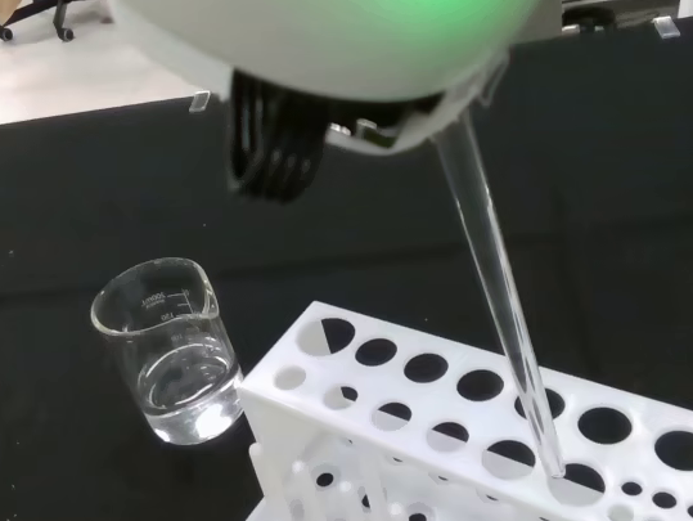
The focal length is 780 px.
- Where in the image do you see the rack, and how far from the camera (in centimetres)?
- (476, 456), 33.4 centimeters
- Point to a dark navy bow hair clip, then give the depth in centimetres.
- I can't answer that: there isn't a dark navy bow hair clip in the photo.
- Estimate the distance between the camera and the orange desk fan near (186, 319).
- I'd need a view that shows the orange desk fan, and this one doesn't.
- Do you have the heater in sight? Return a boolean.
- false
